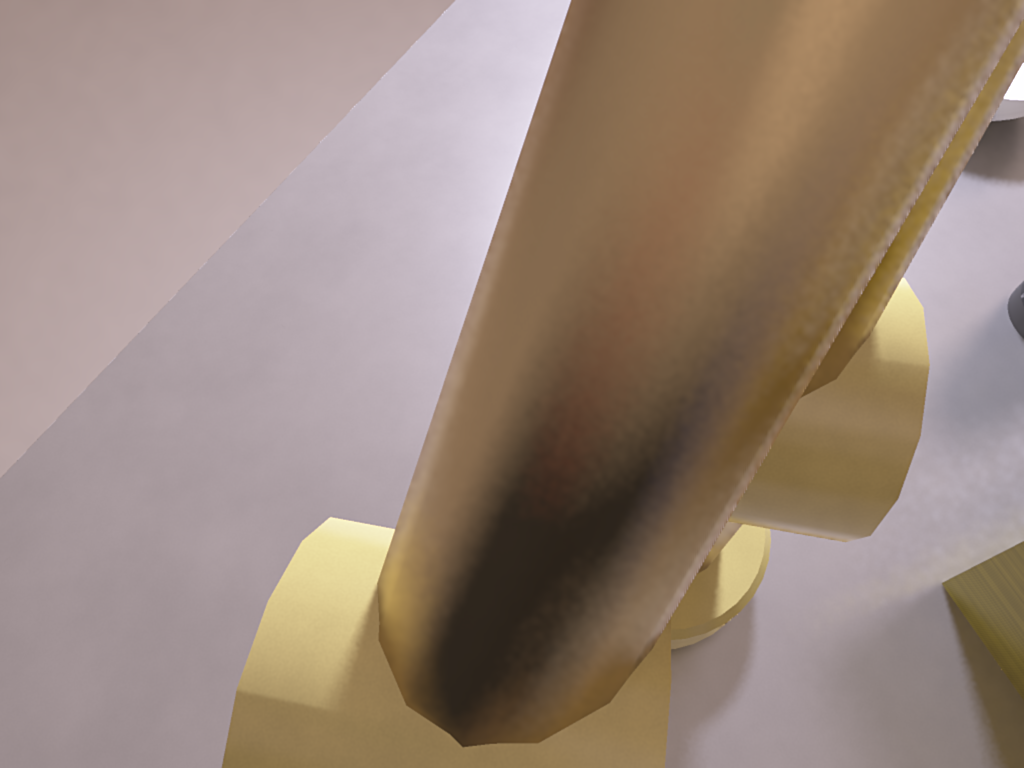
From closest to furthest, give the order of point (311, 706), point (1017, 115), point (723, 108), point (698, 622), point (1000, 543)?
point (723, 108)
point (311, 706)
point (698, 622)
point (1000, 543)
point (1017, 115)

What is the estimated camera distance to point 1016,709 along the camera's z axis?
362 mm

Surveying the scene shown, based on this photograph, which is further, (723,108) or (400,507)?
(400,507)

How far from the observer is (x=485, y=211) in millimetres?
530

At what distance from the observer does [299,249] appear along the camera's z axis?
0.514 metres

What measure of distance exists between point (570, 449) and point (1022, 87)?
65.1 cm

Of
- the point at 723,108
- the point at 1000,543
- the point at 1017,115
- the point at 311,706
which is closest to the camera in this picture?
the point at 723,108

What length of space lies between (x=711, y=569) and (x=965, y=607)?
0.467ft

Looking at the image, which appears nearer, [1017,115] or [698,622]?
[698,622]

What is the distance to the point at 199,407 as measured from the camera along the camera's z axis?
45.1 centimetres

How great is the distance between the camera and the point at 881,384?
20.8cm

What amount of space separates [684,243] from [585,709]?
4.32 inches

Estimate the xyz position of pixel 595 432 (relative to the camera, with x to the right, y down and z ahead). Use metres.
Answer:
(0.015, 0.009, 0.128)

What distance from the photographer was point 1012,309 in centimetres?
47.7

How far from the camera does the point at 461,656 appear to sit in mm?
156

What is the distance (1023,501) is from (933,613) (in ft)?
0.307

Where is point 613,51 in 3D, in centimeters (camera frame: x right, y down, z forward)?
(1.6, -5.2, 11.2)

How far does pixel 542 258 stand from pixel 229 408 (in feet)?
1.225

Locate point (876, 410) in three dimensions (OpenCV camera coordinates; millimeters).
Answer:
(105, 8, 208)

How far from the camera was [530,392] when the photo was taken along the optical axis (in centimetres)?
13.1

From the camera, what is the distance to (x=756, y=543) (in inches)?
14.54

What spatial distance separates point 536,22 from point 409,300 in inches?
12.47

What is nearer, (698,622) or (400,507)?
(698,622)
